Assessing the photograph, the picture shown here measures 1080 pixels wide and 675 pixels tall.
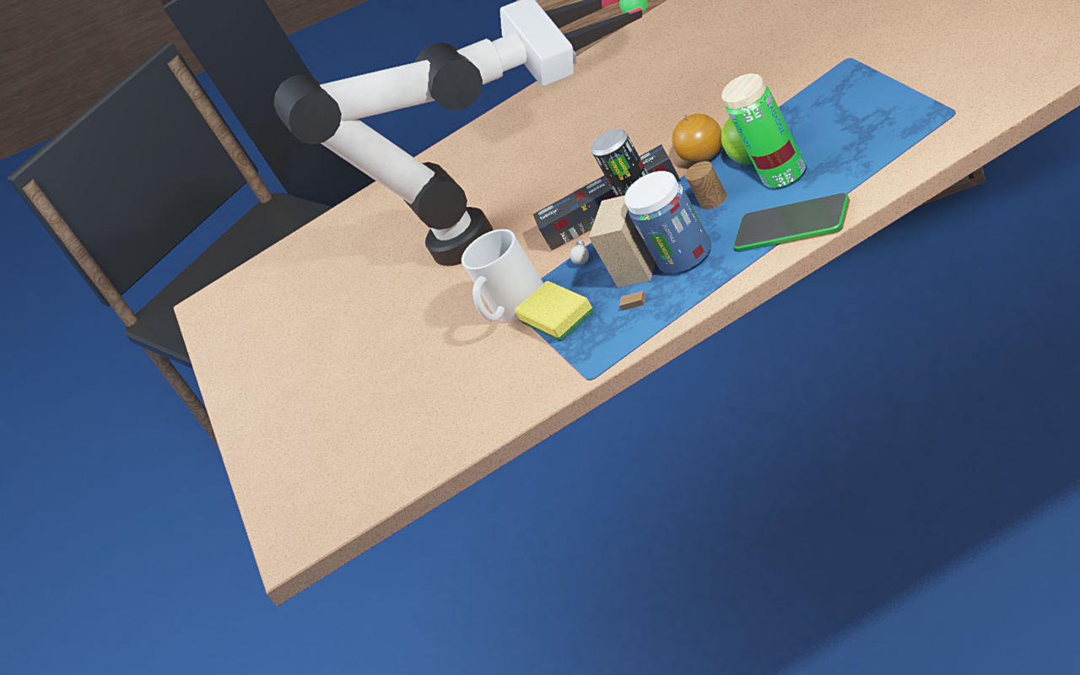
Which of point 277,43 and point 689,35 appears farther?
point 277,43

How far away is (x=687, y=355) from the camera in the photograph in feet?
13.09

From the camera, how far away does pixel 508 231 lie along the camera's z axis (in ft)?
9.05

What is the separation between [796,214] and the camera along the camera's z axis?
2.64 m

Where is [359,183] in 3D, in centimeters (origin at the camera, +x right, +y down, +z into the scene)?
(-37.4, -32.0, 431.7)

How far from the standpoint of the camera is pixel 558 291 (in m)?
2.73

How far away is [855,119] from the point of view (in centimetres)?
275.9

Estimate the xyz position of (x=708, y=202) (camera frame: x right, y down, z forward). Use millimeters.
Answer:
(223, -179, 2750)

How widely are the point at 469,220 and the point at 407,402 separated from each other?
1.096 ft

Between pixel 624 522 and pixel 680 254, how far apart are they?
1.14 metres

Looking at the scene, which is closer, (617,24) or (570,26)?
(617,24)

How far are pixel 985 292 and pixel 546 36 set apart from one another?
122.3 centimetres

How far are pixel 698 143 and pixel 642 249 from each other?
20.5 centimetres

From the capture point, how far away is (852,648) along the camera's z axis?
10.573 ft

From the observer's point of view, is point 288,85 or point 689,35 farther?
point 689,35

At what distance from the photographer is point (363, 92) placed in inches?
110.17

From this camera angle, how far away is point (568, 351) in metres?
2.66
